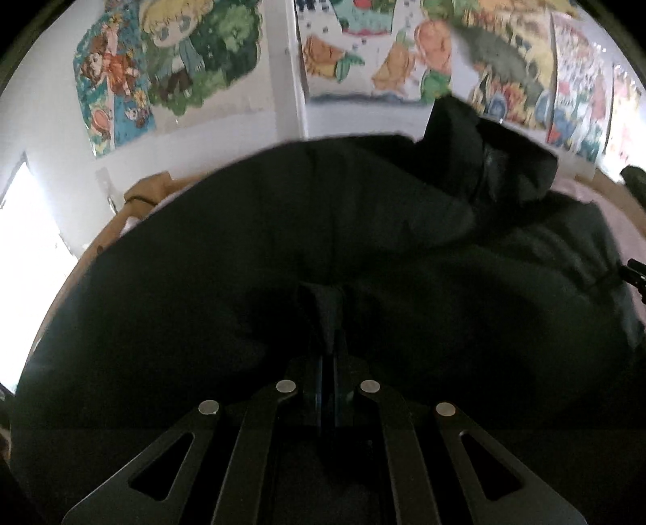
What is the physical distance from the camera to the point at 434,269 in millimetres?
156

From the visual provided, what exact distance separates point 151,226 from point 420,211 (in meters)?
0.211

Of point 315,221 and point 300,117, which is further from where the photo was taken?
point 300,117

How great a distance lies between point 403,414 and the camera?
60mm

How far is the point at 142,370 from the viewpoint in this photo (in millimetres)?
90

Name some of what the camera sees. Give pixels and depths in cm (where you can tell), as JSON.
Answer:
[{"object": "bright window", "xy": [28, 250]}, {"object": "black puffer jacket", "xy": [403, 250], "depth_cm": 17.9}]

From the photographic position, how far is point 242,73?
308 millimetres

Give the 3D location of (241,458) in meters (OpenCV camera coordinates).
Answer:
(-0.020, 0.045, 0.045)

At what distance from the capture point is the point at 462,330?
0.436 ft

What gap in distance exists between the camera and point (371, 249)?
17.4 centimetres

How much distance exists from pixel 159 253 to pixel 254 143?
37.6 cm

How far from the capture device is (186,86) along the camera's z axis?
1.012 ft

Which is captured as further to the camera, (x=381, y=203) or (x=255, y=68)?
(x=255, y=68)

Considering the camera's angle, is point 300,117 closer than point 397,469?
No

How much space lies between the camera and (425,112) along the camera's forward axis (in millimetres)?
355

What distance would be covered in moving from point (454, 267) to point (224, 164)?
0.462m

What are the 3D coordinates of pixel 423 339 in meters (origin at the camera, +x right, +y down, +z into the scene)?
(0.056, 0.037, 0.128)

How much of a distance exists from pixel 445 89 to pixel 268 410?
50.7 cm
